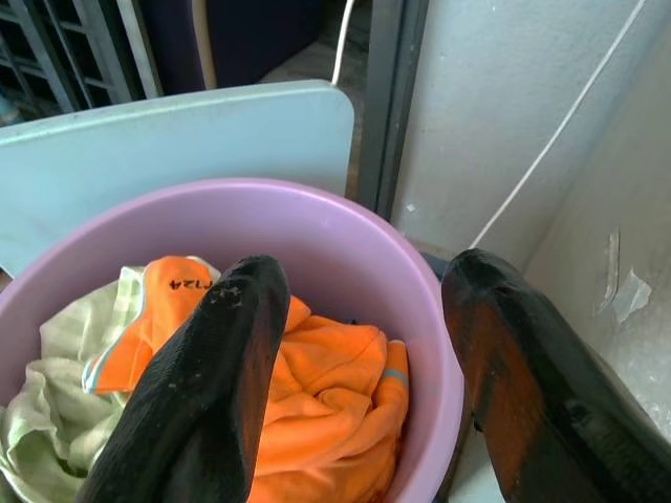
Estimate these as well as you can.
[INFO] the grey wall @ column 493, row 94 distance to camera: 75 cm
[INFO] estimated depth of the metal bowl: No metal bowl in view
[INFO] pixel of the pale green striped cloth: column 52, row 398
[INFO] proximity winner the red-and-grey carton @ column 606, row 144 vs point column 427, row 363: No red-and-grey carton in view
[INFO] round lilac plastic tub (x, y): column 316, row 224
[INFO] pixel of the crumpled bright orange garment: column 326, row 398
